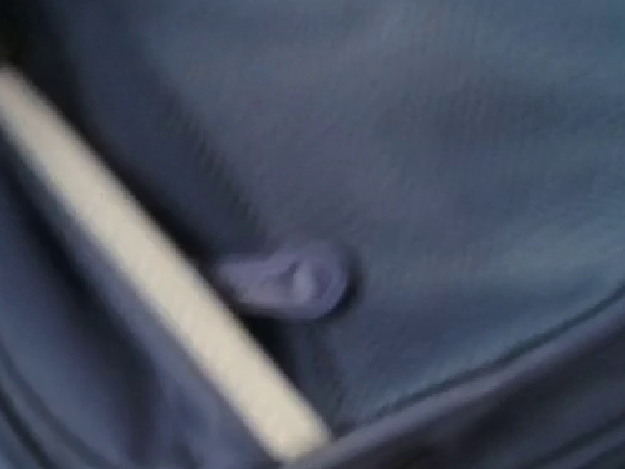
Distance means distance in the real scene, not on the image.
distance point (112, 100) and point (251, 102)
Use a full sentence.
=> A straight line from point (112, 100) to point (251, 102) would be 3.7 cm long.
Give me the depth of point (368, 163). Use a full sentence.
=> Point (368, 163) sits 15.6 cm from the camera.
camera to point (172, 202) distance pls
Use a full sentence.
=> The depth of point (172, 202) is 17.4 cm.
